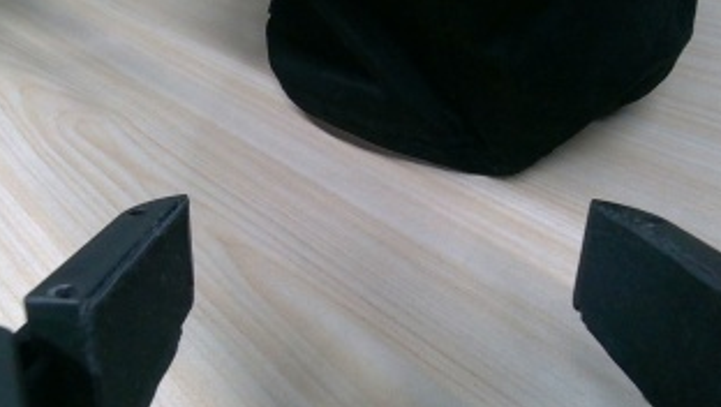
(1) Which has the lower depth value, the point at (49, 35) or the point at (389, 163)?
Solution: point at (389, 163)
(2) Tell me how far into the scene the point at (357, 394) sits, measured from the camera. (Unit: inches)
Solution: 5.3
(3) What's the z-distance of the point at (42, 149) from the camera in inches?
Solution: 8.2
(4) how far away is the point at (329, 128) from the camera in this shot
(Unit: inches)
Solution: 8.2
(5) distance camera the point at (414, 246)
(Unit: inches)
Solution: 6.5
(6) Looking at this photo, what's the depth of the point at (518, 17) in inches?
Solution: 5.7
